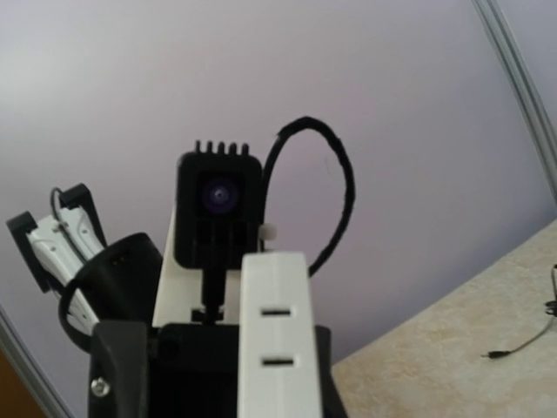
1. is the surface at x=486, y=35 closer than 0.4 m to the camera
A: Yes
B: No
B: No
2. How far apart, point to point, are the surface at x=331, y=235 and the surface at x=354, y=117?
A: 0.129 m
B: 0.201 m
B: 0.201 m
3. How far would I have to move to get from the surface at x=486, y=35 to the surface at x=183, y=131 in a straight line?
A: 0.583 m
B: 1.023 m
A: 0.583 m
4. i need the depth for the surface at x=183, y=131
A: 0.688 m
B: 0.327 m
A: 0.688 m
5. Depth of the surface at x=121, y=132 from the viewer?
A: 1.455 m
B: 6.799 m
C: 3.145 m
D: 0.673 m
D: 0.673 m
